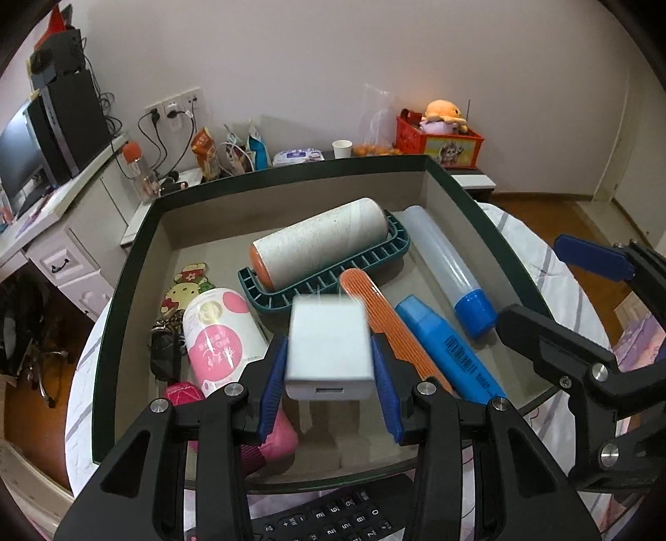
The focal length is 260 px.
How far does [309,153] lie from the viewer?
0.926 m

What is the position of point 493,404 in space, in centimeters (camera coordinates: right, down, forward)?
(5.3, 4.1, 6.1)

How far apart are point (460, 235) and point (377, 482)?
0.626ft

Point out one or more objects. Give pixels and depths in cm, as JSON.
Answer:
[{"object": "white charger block", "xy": [329, 346], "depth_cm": 9.9}, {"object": "teal slatted tray", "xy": [375, 260], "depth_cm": 18.4}, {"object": "blue cap", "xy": [476, 313], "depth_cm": 15.1}]

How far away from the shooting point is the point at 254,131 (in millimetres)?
818

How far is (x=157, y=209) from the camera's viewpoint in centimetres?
20.2

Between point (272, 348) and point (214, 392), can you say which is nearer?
point (214, 392)

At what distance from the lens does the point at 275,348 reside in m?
0.099

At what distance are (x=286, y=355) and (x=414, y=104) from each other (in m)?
1.107

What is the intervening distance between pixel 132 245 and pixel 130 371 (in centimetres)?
9.9

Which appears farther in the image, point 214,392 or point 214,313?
point 214,313

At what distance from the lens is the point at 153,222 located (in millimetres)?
195

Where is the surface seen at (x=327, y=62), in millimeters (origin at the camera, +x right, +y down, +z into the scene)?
(2, -759, 687)

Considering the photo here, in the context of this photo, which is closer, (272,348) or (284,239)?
(272,348)

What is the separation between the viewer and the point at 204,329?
0.130 meters

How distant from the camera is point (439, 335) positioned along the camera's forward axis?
5.76 inches

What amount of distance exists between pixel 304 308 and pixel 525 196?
1.992m

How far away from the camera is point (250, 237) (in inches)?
9.21
